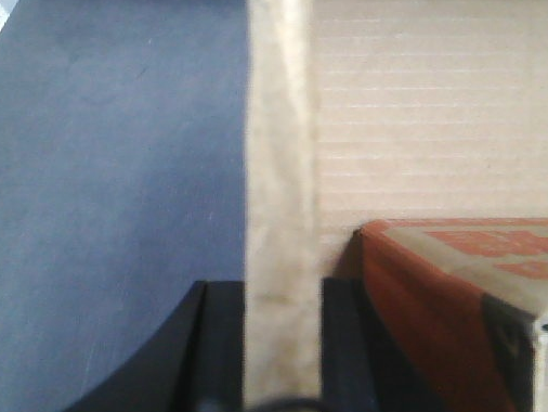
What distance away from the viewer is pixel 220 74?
2.299 feet

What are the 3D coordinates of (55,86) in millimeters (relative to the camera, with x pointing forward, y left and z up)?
(672, 278, 152)

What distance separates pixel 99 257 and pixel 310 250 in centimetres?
50.0

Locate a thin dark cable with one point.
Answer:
[281,411]

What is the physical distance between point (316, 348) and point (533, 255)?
0.11 metres

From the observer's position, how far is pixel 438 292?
14.8cm

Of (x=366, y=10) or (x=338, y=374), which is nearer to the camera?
(x=338, y=374)

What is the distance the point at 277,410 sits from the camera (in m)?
0.07

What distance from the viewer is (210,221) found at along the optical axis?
0.57 meters

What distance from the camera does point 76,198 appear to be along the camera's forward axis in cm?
57.7

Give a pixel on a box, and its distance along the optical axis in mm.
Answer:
(454, 88), 254 mm

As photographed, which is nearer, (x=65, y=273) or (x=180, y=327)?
(x=180, y=327)

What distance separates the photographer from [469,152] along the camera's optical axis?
257 mm

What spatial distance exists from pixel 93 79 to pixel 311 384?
0.68m

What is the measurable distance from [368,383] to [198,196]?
519mm

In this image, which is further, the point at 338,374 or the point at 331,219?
the point at 331,219

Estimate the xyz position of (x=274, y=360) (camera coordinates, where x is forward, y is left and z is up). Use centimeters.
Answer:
(7.3, 0.0, -2.0)

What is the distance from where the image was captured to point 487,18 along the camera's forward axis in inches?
9.94

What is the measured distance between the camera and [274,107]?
0.238 feet
